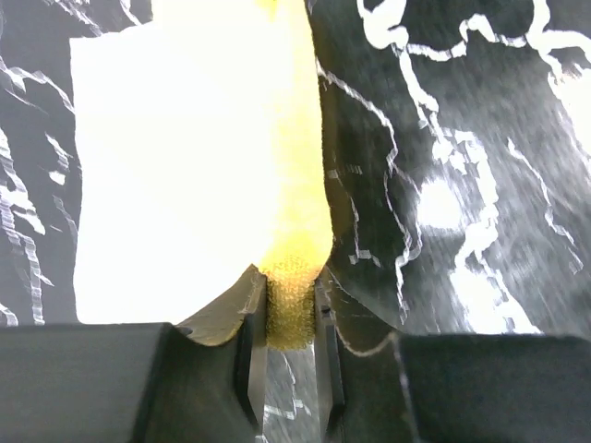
[request] How far is the spot at pixel column 321, row 273 from where the picture was taken (inches)?
[reply] 4.9 inches.
[request] Could you estimate how far the spot at pixel column 418, row 149 is from the camera (inches)?
[reply] 6.1 inches.
[request] Work out whether the spot at pixel column 357, row 357 or the spot at pixel column 257, row 148 is the more distant one.
[reply] The spot at pixel column 257, row 148.
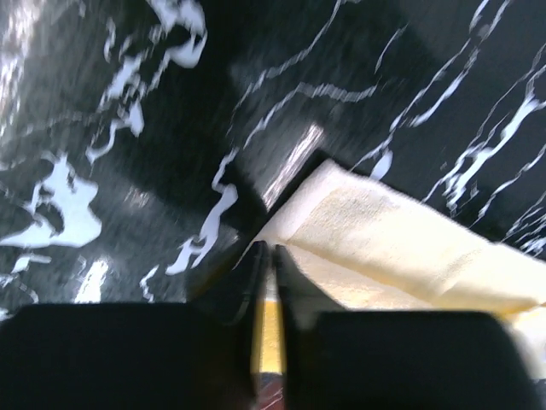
[request] How far is the spot at pixel column 223, row 39 from where the picture was taken (inches)?
[reply] 4.1 inches.
[request] Could you estimate how far the spot at pixel column 30, row 199 is from the camera (inches)?
[reply] 4.5 inches.
[request] Work out whether the spot at pixel column 386, row 170 or the spot at pixel column 8, row 112 is the more distant one.
[reply] The spot at pixel column 386, row 170.
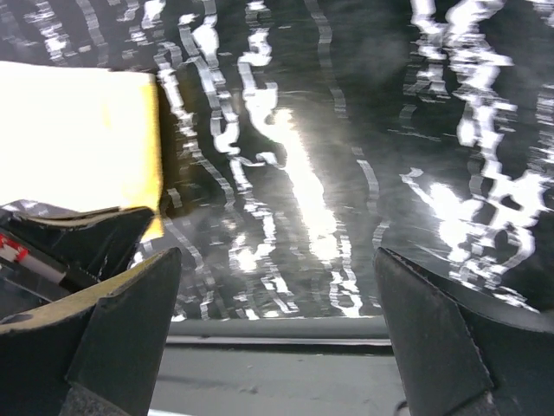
[request] How far is the spot at pixel column 248, row 253 from where the picture was taken (inches)?
[reply] 12.5 inches.
[request] Could you estimate how far the spot at pixel column 273, row 346 is from the camera (inches)?
[reply] 14.1 inches.
[request] Work out whether the spot at pixel column 347, row 86 or the spot at pixel column 101, row 152 is the more distant one.
[reply] The spot at pixel column 101, row 152.
